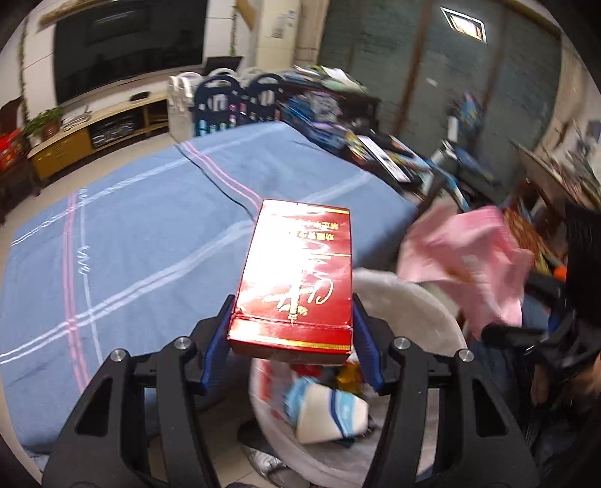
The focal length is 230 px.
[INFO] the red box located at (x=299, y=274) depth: 11 cm.
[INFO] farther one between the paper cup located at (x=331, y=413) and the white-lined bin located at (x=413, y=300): The white-lined bin.
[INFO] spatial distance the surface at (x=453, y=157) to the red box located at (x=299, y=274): 193 cm.
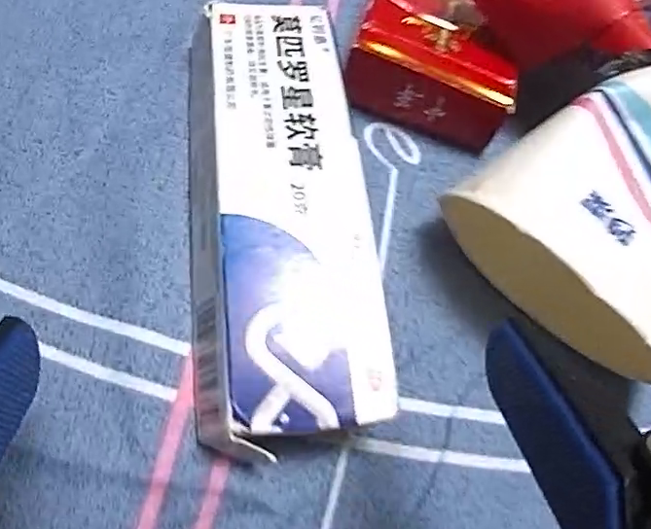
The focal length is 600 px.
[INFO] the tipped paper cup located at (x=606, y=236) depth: 15 cm.
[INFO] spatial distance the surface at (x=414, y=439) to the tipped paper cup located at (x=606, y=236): 8 cm.
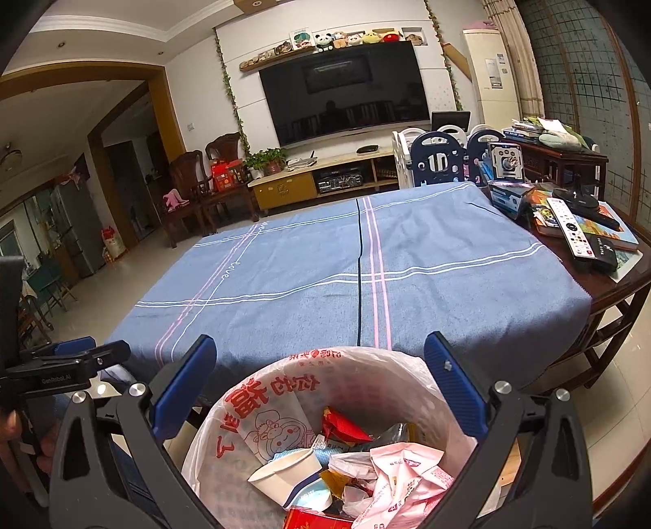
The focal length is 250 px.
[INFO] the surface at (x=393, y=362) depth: 23 cm.
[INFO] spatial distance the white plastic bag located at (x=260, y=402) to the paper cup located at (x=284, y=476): 10 cm.
